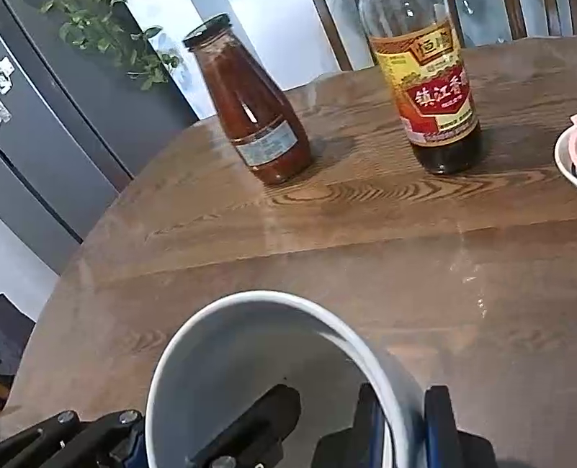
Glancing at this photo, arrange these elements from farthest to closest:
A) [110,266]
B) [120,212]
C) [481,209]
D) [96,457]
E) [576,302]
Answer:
[120,212] → [110,266] → [481,209] → [576,302] → [96,457]

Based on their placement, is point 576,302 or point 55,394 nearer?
point 576,302

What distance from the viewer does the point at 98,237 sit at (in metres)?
0.637

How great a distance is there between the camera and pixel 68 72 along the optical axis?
3.768 feet

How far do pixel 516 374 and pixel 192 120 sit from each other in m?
1.589

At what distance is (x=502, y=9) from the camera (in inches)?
42.30

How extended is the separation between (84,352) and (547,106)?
0.553 m

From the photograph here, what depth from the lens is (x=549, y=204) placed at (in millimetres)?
286

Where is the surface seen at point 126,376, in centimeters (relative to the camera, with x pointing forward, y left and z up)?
(39.3, 16.3, -12.9)

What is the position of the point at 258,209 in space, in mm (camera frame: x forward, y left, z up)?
(457, 32, 25)

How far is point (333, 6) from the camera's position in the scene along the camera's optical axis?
3.912 feet

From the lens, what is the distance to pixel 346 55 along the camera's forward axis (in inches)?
47.32

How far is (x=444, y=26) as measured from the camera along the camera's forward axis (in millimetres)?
271

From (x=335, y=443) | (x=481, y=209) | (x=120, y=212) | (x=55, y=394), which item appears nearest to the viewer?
(x=335, y=443)

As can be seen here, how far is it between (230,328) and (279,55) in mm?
1510

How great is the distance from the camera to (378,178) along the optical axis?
0.397 m

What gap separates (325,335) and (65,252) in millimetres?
1857

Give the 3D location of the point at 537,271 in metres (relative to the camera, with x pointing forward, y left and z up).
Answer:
(0.257, -0.162, -0.022)

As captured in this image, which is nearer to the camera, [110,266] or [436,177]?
[436,177]

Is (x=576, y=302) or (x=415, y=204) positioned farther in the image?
(x=415, y=204)

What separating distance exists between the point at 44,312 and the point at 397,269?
534 millimetres

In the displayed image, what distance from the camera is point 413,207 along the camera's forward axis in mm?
351

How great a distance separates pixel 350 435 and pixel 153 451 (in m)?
0.065
